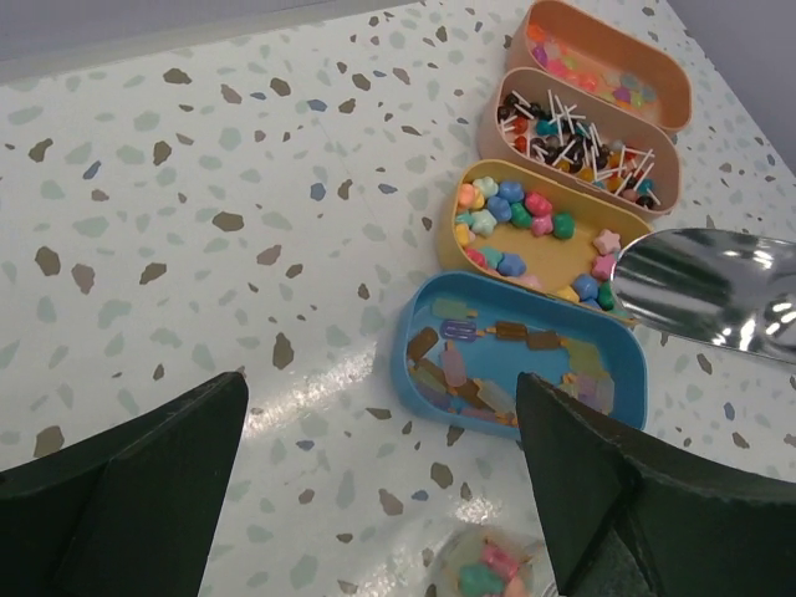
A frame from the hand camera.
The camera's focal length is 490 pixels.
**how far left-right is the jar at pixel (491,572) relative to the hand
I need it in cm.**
6.1 cm right

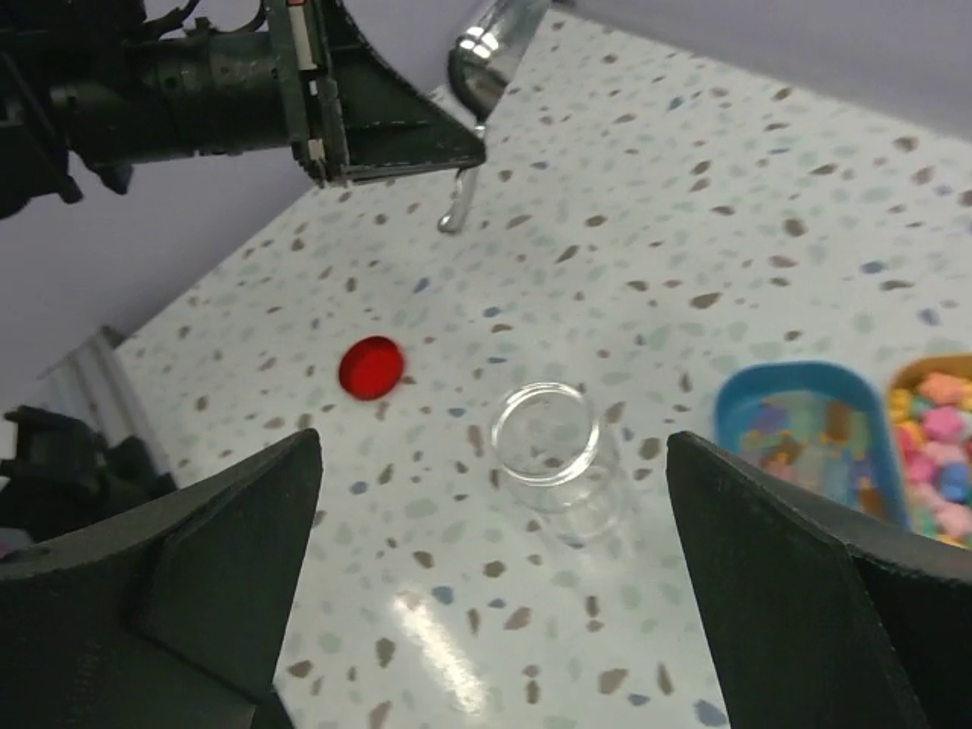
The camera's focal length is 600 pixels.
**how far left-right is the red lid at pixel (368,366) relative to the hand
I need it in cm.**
12.1 cm left

